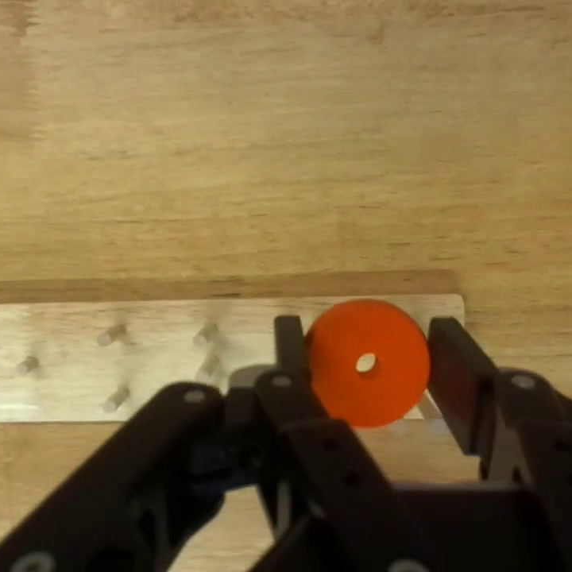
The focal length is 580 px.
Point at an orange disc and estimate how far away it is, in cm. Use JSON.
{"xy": [369, 354], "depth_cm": 16.3}
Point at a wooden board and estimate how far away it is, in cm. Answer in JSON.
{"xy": [47, 332], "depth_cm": 25.7}
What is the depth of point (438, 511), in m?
0.090
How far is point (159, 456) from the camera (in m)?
0.100
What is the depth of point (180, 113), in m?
0.253
